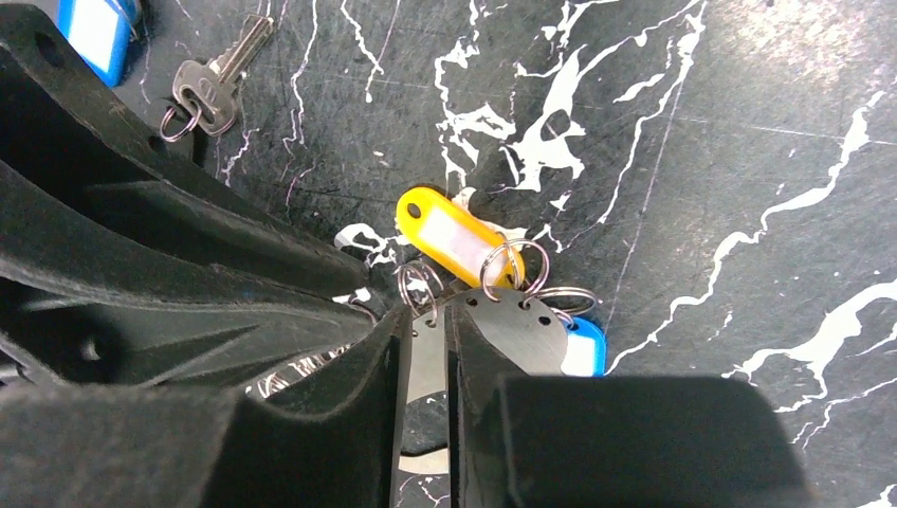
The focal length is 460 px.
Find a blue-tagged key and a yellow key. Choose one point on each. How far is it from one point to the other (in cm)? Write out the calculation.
Blue-tagged key: at (587, 343), depth ≈ 15.1 cm
Yellow key: at (450, 235), depth ≈ 15.1 cm
Offset in the image plane ≈ 5.8 cm
Depth offset = 15.1 - 15.1 = 0.0 cm
Distance = sqrt(offset in the image plane^2 + depth offset^2) = sqrt(5.8^2 + 0.0^2) = 5.8 cm
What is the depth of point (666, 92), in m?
0.114
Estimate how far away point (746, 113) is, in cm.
11.0
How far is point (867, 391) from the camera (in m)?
0.132
